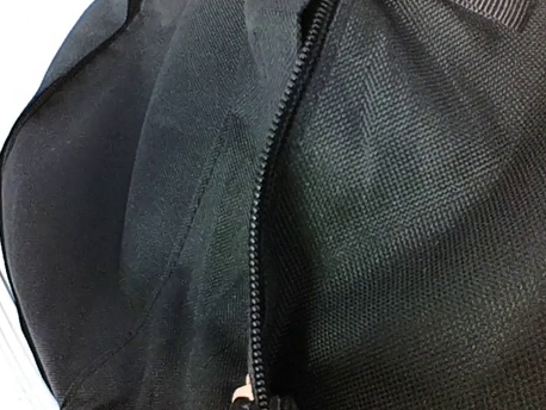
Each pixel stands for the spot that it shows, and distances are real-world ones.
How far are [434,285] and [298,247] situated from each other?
3.8cm

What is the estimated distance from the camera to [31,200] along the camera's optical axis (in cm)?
20.0

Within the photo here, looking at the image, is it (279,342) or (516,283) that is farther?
(279,342)

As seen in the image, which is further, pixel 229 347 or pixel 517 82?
pixel 229 347

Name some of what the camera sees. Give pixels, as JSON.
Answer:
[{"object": "zip", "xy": [256, 206]}]

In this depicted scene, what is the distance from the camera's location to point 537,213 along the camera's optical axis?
0.257 ft

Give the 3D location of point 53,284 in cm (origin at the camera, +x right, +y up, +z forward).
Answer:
(-11.0, -4.0, 18.3)

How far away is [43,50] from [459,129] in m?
0.447

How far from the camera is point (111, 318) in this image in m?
0.174

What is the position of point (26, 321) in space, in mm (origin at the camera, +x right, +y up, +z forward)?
(-124, -59, 177)

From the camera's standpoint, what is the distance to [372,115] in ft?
0.345

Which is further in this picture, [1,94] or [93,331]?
[1,94]

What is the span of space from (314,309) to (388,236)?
0.027 m

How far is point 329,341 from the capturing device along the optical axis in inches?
3.90

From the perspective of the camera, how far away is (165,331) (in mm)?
156

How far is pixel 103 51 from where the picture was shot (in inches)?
8.51

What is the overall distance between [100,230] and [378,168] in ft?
0.465

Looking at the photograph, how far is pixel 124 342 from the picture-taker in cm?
16.7
